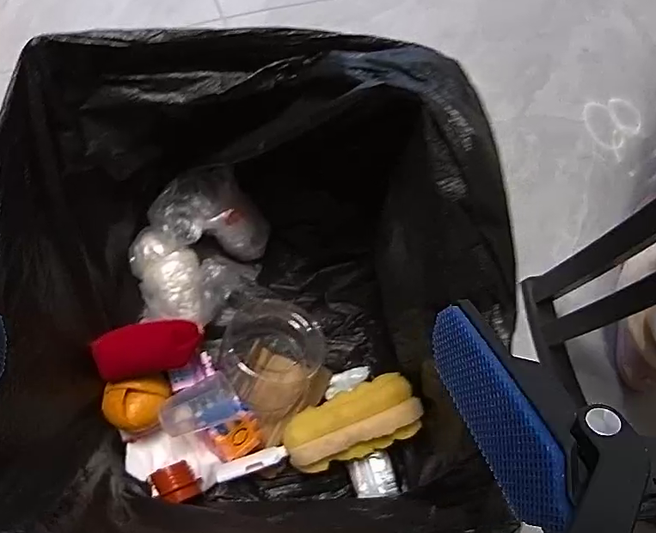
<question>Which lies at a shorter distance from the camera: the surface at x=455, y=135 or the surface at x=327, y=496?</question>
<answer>Between the surface at x=455, y=135 and the surface at x=327, y=496, the lens is nearest to the surface at x=455, y=135.</answer>
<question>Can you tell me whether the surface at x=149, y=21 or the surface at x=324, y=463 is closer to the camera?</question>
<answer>Depth-wise, of the surface at x=149, y=21 and the surface at x=324, y=463, the nearer is the surface at x=324, y=463.</answer>
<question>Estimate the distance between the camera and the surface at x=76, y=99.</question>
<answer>The surface at x=76, y=99 has a depth from the camera of 33.5 centimeters.</answer>
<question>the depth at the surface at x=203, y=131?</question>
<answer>The camera sees the surface at x=203, y=131 at a depth of 37.7 centimeters.</answer>
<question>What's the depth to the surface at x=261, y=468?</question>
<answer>From the viewpoint of this photo, the surface at x=261, y=468 is 42.7 centimeters away.</answer>
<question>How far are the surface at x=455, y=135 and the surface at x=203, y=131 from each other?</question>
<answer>The distance from the surface at x=455, y=135 to the surface at x=203, y=131 is 19.7 centimeters.</answer>
